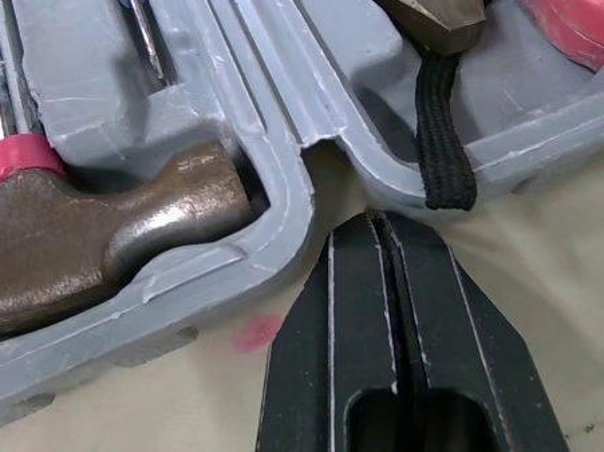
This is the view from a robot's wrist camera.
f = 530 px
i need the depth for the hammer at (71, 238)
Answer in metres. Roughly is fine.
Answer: Close to 0.09 metres.
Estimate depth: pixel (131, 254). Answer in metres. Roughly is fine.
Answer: Pixel (131, 254) sits about 0.09 metres away.
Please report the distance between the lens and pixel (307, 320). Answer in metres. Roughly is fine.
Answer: It's roughly 0.07 metres from the lens.
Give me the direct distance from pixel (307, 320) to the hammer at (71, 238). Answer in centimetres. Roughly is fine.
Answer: The distance is about 4 centimetres.
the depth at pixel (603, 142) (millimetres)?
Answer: Looks like 88 millimetres.
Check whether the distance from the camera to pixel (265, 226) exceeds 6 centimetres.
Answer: yes
